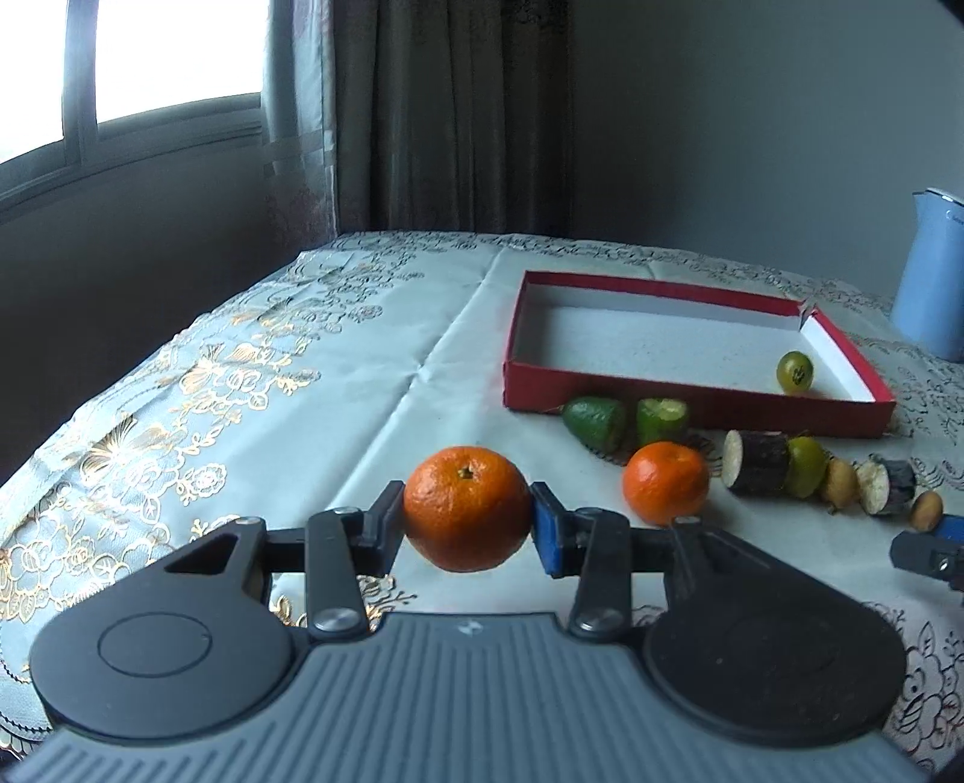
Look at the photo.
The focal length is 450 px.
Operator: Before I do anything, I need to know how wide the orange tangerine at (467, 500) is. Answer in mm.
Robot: 38 mm
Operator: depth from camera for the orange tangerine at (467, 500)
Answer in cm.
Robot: 12.3 cm
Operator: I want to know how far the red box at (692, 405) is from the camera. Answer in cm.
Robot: 25.7 cm
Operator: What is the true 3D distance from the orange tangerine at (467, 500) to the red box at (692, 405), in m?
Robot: 0.194 m
